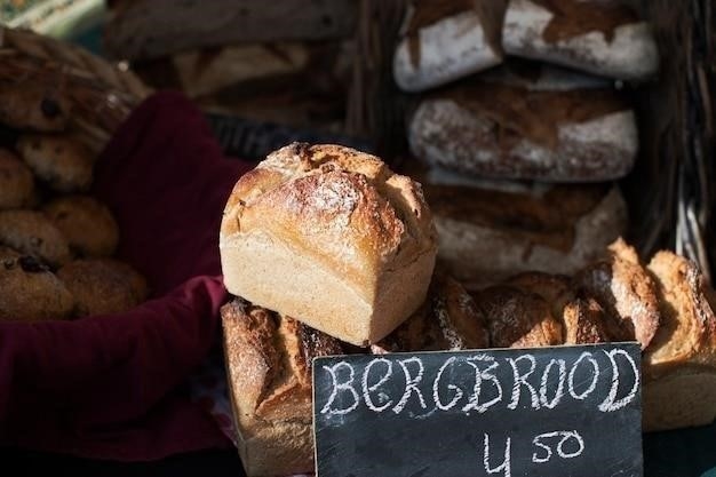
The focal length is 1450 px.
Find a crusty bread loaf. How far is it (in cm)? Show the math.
Position in the image: (525, 133)
Opposite edges: (408, 126), (637, 137)
Size in the image = √((637 - 408)² + (137 - 126)²) = 229 px
Physical size ≈ 24.0 cm
Depth = focal length × physical size / size in the image = 1450 × 24.0 / 229 = 152.0 cm
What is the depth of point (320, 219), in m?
1.072
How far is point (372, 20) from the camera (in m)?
1.698
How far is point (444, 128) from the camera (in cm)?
155.2
